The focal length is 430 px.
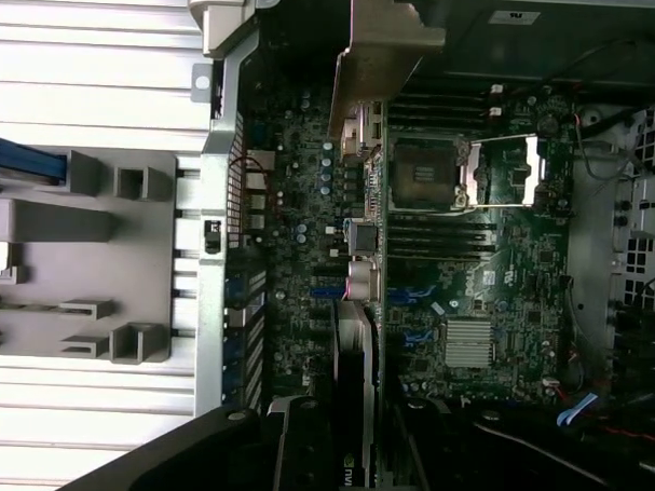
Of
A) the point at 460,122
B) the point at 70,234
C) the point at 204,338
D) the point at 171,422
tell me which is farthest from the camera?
the point at 171,422

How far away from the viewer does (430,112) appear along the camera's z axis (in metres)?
0.40

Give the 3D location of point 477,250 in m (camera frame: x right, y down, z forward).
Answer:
(0.141, 0.005, 0.399)

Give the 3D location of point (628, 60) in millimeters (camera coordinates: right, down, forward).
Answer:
(243, -149, 338)

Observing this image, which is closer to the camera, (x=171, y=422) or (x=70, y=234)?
(x=70, y=234)

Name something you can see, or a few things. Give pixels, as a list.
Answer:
- gpu [358,352]

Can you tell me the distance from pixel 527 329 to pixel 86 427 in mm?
450

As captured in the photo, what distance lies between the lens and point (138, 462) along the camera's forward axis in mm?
80

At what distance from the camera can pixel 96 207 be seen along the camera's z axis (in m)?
0.42

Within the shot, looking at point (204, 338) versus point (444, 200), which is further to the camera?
point (444, 200)

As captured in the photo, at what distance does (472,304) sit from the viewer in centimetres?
40.3

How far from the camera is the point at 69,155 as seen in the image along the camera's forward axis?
0.38 metres

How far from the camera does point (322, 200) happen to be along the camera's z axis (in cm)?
40.1

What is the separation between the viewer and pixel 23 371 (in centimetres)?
42.8

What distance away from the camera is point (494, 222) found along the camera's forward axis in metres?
0.40

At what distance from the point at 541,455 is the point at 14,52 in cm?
54.2

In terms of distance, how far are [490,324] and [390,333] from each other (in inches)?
3.75

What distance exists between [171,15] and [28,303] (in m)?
0.32
